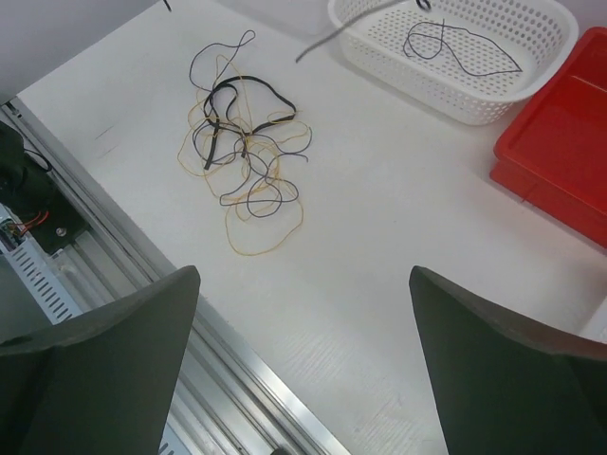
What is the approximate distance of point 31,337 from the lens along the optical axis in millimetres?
78

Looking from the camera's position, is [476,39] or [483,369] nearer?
[483,369]

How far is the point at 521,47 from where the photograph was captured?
616 millimetres

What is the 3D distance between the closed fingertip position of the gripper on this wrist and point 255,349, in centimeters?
35.0

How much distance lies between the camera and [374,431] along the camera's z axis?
421 millimetres

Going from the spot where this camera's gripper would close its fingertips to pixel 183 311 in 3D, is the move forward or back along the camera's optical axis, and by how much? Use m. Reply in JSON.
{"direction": "back", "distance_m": 0.018}

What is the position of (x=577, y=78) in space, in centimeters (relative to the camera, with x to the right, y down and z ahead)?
(44.6, -25.2, 59.9)

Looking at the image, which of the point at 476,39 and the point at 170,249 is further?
the point at 476,39

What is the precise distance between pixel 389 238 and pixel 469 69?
34.4 centimetres

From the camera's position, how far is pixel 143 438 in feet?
0.330

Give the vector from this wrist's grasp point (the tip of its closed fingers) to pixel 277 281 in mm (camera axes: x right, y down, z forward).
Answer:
(-35, 48, 352)

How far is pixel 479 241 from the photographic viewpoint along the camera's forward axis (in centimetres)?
50.5

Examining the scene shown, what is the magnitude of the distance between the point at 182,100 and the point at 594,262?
67.4 cm

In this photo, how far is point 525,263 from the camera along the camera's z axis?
0.488m

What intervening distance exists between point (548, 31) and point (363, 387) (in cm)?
60.6

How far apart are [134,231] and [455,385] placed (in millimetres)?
535

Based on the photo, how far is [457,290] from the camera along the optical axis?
111 millimetres

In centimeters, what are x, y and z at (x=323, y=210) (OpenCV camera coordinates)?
(2.8, -3.1, 54.0)

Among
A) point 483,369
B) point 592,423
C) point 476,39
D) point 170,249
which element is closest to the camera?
point 592,423

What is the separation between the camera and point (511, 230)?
50.8 centimetres

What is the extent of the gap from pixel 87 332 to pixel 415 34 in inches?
29.11

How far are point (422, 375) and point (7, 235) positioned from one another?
62.9cm

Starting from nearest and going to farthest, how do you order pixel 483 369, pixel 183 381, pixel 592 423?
pixel 592 423, pixel 483 369, pixel 183 381

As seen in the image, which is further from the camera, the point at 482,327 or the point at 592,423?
the point at 482,327

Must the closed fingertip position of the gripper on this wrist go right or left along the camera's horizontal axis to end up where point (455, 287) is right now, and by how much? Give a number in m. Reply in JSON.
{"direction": "right", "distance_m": 0.049}

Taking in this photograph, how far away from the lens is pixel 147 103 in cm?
64.8

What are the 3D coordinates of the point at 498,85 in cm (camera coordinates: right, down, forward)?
(31.9, -24.1, 60.4)
